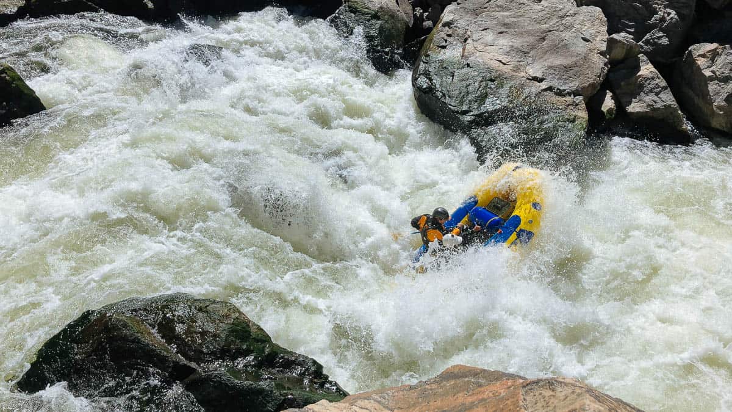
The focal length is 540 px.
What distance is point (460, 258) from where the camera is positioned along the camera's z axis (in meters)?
5.71

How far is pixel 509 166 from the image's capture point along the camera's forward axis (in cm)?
661

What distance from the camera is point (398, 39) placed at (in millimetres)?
9930

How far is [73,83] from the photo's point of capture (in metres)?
8.18

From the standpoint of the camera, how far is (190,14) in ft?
36.0

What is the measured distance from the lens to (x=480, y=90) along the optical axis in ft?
26.2

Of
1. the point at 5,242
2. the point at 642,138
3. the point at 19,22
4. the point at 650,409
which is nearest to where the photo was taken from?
the point at 650,409

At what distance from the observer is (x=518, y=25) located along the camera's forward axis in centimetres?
870

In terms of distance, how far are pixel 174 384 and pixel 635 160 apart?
6.50m

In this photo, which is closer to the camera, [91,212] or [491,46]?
[91,212]

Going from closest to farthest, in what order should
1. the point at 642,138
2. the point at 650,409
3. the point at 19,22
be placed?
1. the point at 650,409
2. the point at 642,138
3. the point at 19,22

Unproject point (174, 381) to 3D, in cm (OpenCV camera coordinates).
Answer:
(-123, 113, 349)

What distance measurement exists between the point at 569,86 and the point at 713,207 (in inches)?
97.9

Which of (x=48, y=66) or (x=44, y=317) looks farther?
(x=48, y=66)

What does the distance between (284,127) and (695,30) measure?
688cm

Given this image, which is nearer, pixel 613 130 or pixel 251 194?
pixel 251 194

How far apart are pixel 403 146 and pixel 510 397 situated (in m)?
5.69

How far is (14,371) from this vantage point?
412 centimetres

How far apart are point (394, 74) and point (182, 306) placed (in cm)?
653

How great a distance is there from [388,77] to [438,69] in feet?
4.23

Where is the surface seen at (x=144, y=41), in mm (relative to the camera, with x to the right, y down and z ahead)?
(-4005, -2972, 9859)

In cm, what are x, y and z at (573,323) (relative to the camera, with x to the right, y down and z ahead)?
(194, 109, 507)

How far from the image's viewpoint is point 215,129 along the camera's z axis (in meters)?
7.34
